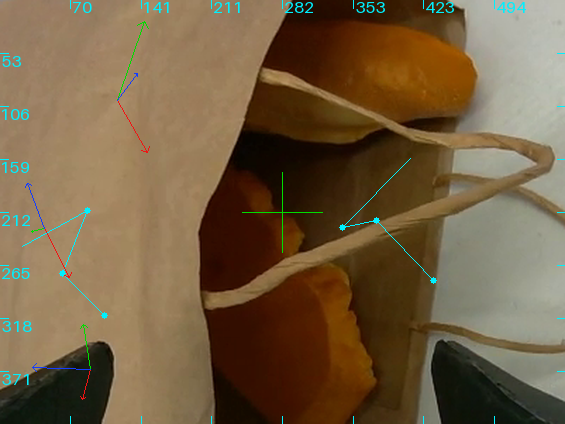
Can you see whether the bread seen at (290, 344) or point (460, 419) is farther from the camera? the bread seen at (290, 344)
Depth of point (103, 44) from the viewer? 9.7 in
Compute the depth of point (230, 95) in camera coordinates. 6.8 in
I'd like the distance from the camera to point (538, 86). 9.9 in
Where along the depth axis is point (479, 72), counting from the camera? 10.7 in
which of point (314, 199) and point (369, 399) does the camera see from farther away point (314, 199)
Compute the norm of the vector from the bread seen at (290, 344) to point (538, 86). 6.5 in
